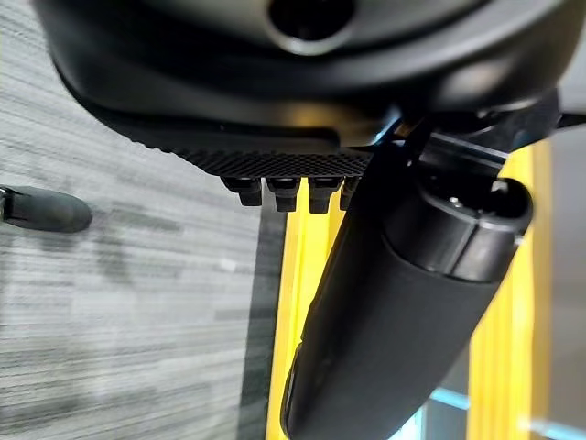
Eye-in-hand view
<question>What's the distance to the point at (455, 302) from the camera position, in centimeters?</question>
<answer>About 6.8 cm.</answer>
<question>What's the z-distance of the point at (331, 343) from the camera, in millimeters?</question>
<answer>That's 84 mm.</answer>
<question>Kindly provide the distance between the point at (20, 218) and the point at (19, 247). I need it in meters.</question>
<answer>It comes to 0.050 m.</answer>
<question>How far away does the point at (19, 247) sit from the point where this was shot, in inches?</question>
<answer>It's roughly 18.0 in from the lens.</answer>
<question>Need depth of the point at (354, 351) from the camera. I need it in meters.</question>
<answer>The camera is 0.080 m from the point at (354, 351).</answer>
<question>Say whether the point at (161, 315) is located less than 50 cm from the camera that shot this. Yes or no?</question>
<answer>No</answer>
